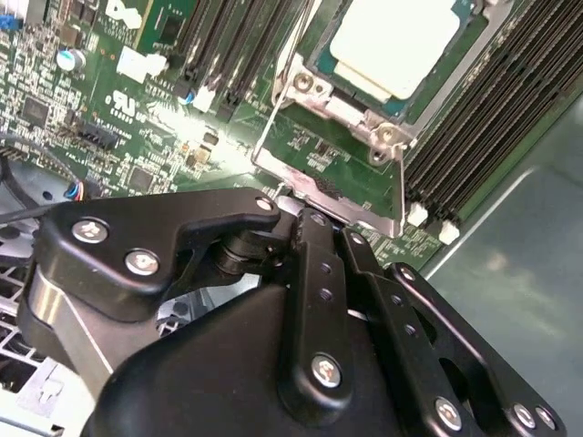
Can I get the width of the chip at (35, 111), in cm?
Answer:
1.2cm
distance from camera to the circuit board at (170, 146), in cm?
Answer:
18.3cm
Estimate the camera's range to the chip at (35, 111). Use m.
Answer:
0.176m
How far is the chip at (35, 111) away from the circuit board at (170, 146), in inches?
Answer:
2.7in
